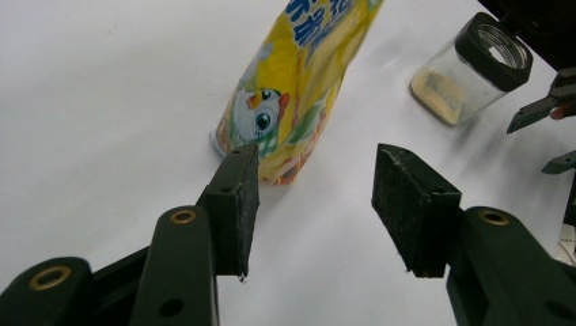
Give me the width of the jar at pixel (478, 68), please. Report lengths in centimetres. -> 7.1 centimeters
